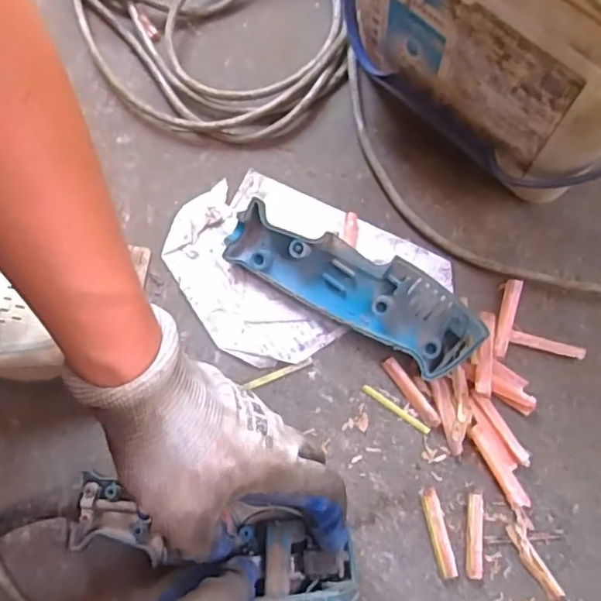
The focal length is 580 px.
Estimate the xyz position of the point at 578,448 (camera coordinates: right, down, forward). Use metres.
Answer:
(0.183, 0.097, 0.379)

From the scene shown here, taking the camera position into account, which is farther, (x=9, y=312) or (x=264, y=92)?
(x=264, y=92)

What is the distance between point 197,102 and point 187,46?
2.17 inches

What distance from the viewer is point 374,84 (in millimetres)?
445

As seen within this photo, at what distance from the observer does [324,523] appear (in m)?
0.32

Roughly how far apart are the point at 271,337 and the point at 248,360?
0.02 meters

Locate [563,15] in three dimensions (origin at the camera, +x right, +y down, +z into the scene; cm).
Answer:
(11.6, -12.5, 25.4)

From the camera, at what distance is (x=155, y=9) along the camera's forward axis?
470mm

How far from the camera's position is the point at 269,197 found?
43.5cm

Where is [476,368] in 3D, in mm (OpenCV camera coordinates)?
(117, 45, 384)

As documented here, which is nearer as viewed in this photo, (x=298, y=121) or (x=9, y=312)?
(x=9, y=312)

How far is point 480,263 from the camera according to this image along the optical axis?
1.327 feet

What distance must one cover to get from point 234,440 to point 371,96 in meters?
0.29

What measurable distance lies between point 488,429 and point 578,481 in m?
0.07

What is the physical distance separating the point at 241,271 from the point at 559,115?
0.745 ft

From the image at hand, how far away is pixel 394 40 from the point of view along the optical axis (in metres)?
0.38

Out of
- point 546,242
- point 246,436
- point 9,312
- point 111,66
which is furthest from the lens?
point 111,66

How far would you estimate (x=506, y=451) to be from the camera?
0.38m

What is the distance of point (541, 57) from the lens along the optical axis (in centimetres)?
29.3

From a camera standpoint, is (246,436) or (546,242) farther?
(546,242)

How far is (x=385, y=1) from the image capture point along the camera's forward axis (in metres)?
0.36

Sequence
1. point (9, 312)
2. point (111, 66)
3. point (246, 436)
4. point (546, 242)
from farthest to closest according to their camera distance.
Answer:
point (111, 66), point (546, 242), point (9, 312), point (246, 436)

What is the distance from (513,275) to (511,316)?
0.093ft
